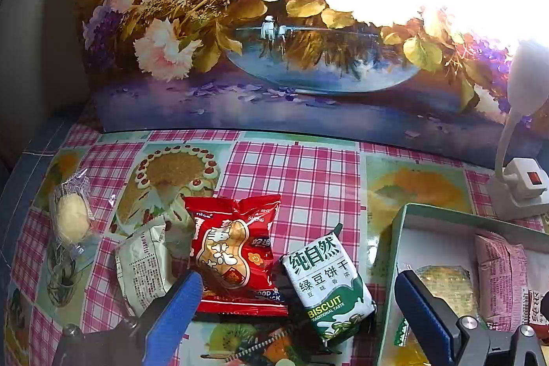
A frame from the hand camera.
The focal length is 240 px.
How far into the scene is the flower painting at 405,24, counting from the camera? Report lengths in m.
It's about 0.140 m away.
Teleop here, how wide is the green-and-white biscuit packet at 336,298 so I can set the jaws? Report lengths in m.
About 0.039 m across.
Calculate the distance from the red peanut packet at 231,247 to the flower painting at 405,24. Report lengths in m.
Around 0.216 m, point to point.
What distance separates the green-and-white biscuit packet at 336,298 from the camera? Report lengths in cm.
It's 13.9 cm away.
